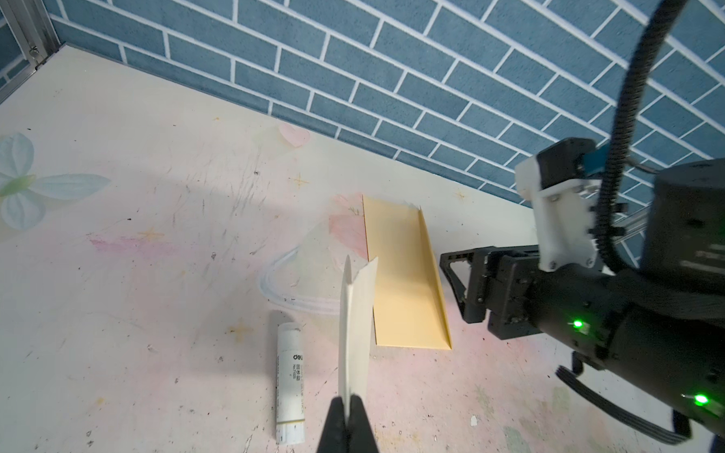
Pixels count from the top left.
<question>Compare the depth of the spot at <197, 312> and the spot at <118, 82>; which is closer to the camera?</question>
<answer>the spot at <197, 312></answer>
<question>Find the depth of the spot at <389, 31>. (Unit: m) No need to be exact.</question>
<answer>about 0.41 meters</answer>
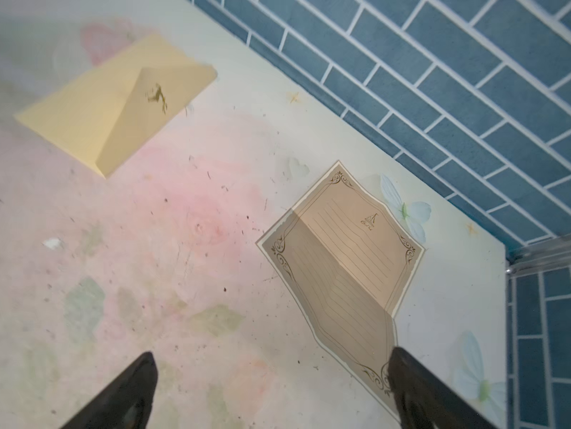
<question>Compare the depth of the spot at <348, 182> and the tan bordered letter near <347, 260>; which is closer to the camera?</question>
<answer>the tan bordered letter near <347, 260></answer>
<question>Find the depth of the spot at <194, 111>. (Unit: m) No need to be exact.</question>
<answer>about 0.33 meters</answer>
